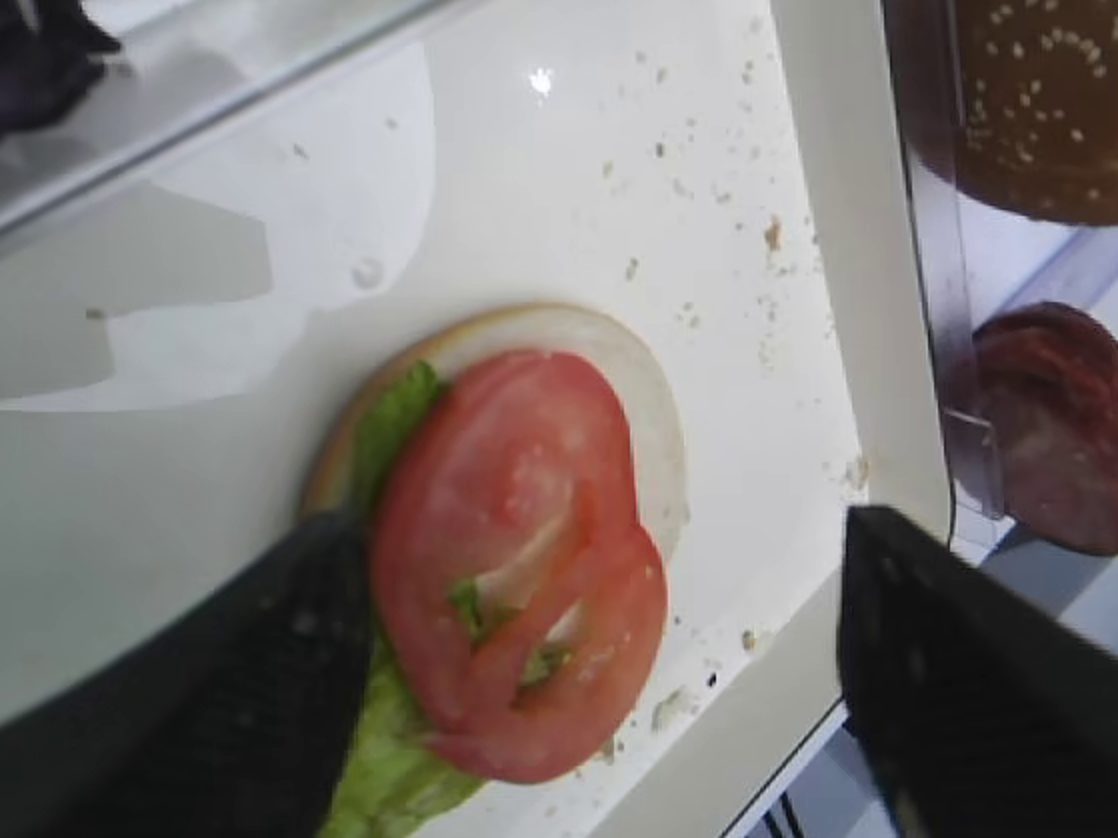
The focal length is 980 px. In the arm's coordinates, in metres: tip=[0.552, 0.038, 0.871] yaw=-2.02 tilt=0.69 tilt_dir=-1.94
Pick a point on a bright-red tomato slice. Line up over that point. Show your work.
Bright-red tomato slice: at (511, 497)
Spot straight below the gripper: (346, 414)
Error right in the picture ~ 0.021 m
Error up in the picture ~ -0.016 m
Picture right, in the arm's axes = (cos(yaw), sin(yaw)) = (cos(-2.02), sin(-2.02)) = (-0.434, -0.901)
Picture up, in the arm's axes = (-sin(yaw), cos(yaw)) = (0.901, -0.434)
Move = error right * picture right + error up * picture up = 0.021 * (-0.434, -0.901) + (-0.016) * (0.901, -0.434) = (-0.024, -0.012) m
Goal = tip + move = (0.552, 0.038) + (-0.024, -0.012) = (0.528, 0.026) m
Distance to move = sqrt((-0.024)**2 + (-0.012)**2) = 0.027 m
Already lined up (within 0.02 m)? 0.027 >= 0.02, so no
